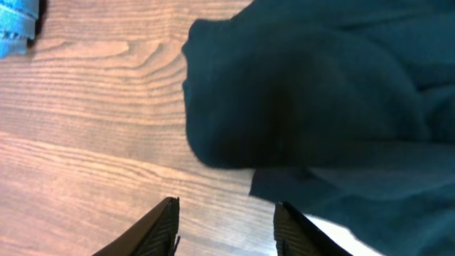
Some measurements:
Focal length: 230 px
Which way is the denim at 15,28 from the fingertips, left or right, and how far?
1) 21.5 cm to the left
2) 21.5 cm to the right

1

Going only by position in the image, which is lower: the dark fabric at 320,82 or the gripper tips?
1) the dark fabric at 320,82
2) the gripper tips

2

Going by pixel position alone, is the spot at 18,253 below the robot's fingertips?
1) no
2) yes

2

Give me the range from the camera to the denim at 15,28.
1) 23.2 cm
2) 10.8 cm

1

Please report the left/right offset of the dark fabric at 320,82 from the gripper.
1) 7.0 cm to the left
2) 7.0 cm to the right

2

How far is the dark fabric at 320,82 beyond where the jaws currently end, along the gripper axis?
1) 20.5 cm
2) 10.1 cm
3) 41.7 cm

2

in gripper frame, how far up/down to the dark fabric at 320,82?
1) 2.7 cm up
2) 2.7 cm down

1

